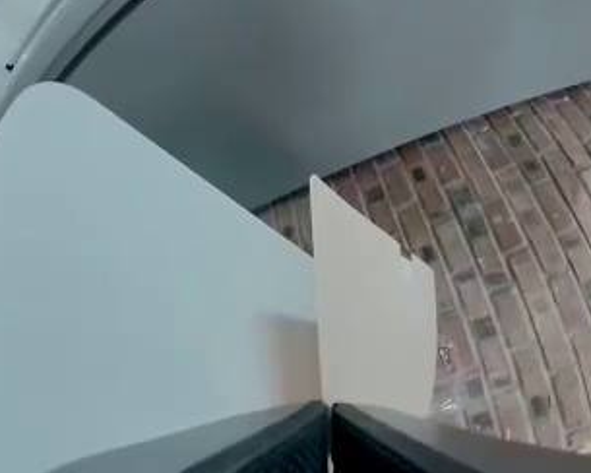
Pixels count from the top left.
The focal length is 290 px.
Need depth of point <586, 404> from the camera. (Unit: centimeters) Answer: Point <586, 404> sits about 33.0 centimeters away.
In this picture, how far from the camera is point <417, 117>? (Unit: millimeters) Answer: 541 millimeters or so.
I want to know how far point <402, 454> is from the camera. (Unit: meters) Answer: Point <402, 454> sits about 0.064 meters away.
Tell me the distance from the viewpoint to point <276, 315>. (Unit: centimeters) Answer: Point <276, 315> sits about 16.2 centimeters away.
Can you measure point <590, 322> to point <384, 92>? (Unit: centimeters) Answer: It's about 57.7 centimeters.
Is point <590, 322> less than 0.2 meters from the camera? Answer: Nope.
